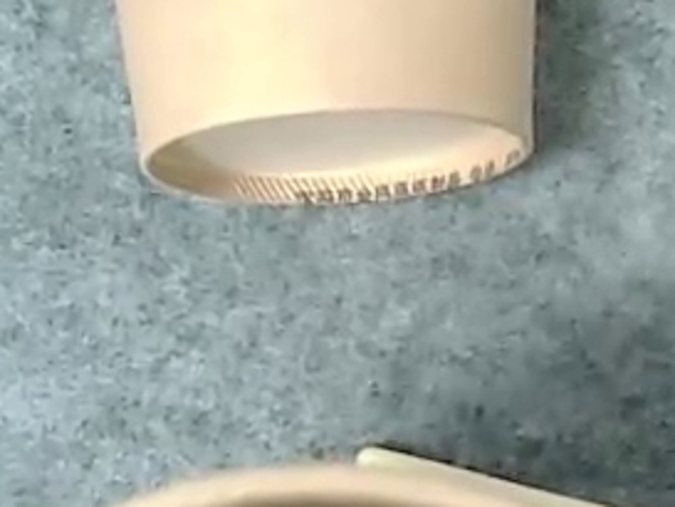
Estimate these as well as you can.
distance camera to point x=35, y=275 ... 188 mm
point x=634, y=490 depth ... 158 mm
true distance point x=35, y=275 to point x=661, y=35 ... 107 mm
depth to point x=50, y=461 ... 180 mm
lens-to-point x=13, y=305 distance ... 187 mm
